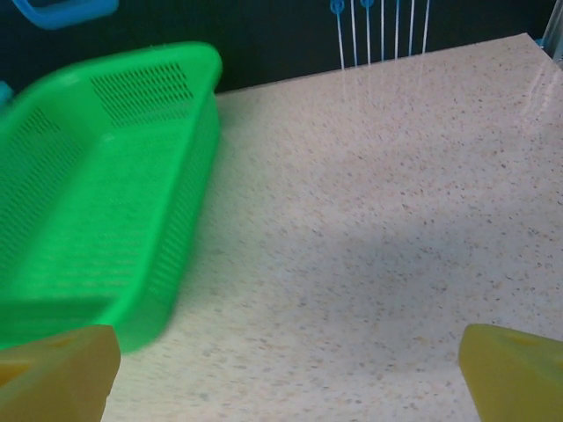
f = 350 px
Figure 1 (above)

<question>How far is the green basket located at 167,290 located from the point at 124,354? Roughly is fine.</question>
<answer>7 cm</answer>
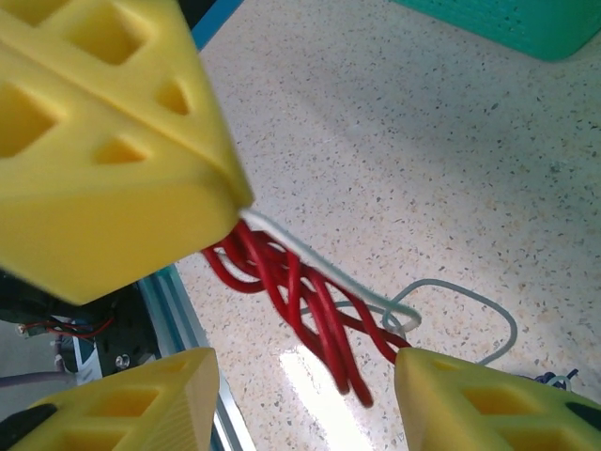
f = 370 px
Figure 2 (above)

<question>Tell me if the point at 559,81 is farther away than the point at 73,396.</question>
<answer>yes</answer>
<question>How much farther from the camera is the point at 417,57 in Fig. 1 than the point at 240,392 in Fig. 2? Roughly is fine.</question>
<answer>18 cm</answer>
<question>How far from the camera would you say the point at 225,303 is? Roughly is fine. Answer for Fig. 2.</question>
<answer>33 cm</answer>
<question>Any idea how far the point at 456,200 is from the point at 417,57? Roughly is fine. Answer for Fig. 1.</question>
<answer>25 cm</answer>
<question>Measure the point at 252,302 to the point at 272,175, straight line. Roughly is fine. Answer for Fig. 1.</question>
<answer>15 cm</answer>
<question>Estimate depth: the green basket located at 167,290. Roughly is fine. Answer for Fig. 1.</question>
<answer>29 cm</answer>
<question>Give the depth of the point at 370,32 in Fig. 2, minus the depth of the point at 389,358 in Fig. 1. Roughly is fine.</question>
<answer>11 cm</answer>
